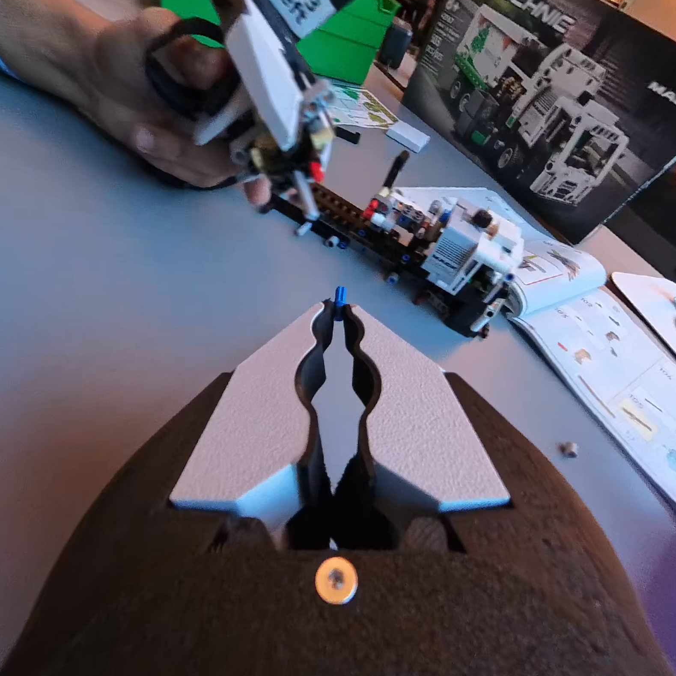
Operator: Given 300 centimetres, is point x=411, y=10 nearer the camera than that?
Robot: no
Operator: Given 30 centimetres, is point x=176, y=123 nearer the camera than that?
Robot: yes
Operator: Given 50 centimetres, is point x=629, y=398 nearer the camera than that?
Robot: yes
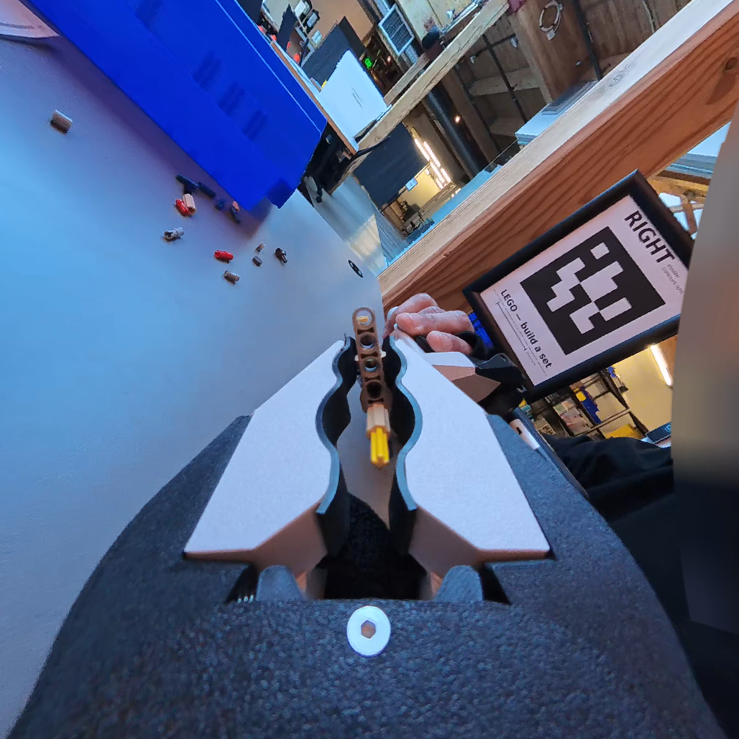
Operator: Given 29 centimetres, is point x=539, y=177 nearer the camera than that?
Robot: no
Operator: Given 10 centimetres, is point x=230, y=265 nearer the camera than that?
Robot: no
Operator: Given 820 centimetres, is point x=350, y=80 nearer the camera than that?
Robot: yes
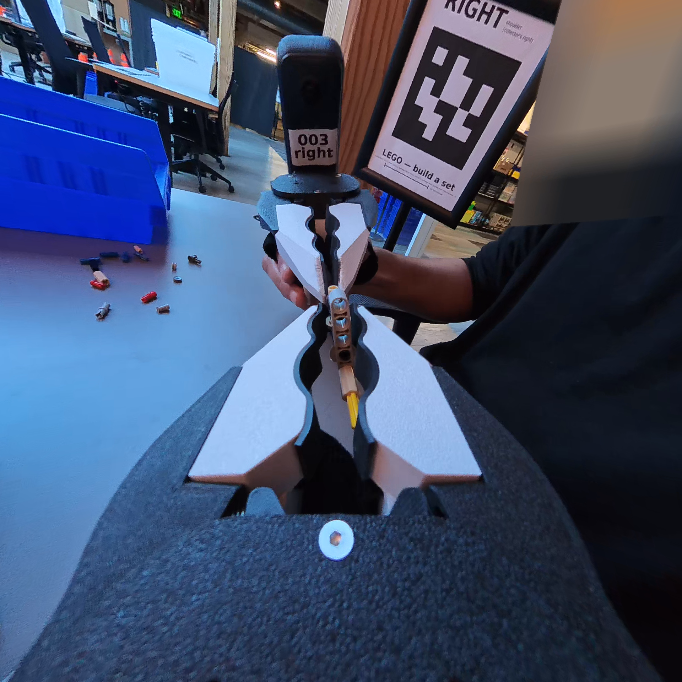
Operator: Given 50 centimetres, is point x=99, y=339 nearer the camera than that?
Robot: yes
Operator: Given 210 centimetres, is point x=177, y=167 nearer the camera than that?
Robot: no
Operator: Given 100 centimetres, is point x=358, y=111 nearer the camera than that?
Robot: yes
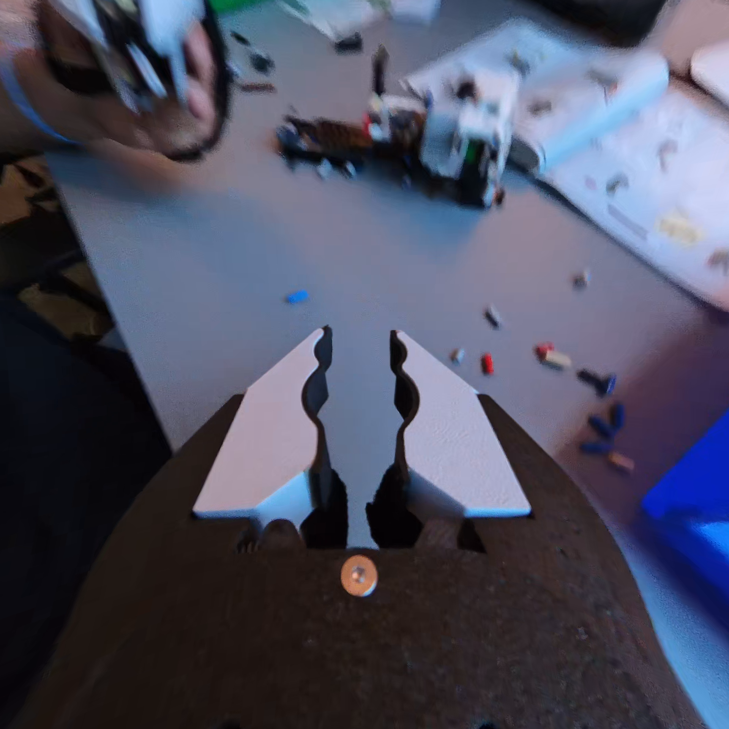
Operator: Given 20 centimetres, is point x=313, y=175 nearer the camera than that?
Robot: no
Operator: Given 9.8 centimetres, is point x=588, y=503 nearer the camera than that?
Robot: yes
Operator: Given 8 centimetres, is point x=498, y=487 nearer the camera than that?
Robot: yes
